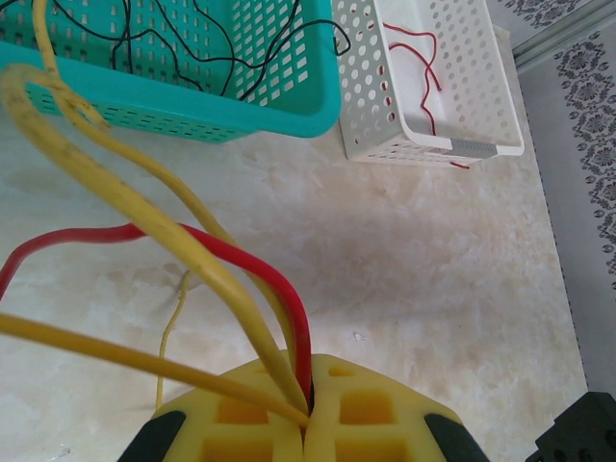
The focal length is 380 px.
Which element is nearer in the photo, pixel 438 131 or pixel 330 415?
pixel 330 415

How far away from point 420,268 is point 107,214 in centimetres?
30.6

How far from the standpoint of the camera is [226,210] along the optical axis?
0.299 meters

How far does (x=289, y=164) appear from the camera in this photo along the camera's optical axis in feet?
1.122

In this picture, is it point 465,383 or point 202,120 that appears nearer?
point 202,120

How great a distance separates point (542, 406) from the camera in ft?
1.579

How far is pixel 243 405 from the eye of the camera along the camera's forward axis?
70 millimetres

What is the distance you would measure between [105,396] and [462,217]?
1.387ft

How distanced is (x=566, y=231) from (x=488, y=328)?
334mm

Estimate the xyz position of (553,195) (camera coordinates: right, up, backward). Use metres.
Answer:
(0.454, 0.069, -0.675)

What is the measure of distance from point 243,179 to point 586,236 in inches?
24.34

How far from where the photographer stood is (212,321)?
0.273 meters

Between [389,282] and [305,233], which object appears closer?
[305,233]

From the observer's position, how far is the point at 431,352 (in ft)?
1.282

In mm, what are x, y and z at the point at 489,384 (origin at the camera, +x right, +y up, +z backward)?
(216, -173, -432)

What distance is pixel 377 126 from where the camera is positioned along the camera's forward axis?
340 mm

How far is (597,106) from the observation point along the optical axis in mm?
629
